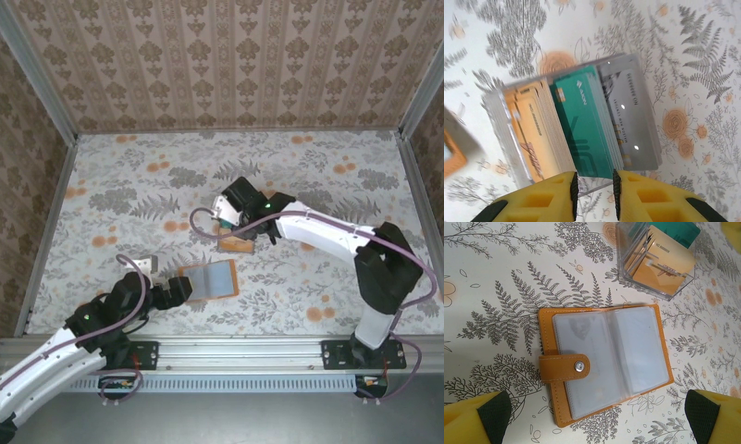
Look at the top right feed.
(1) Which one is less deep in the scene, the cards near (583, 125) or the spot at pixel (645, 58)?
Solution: the cards near (583, 125)
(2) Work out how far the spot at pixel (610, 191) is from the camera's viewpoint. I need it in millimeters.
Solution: 216 mm
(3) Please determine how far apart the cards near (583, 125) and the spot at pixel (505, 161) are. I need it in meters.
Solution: 0.090 m
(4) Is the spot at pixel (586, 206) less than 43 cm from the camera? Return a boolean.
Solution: true
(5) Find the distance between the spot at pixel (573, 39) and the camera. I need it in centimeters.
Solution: 19.3 cm
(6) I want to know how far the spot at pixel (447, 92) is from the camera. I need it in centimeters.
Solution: 15.3 cm
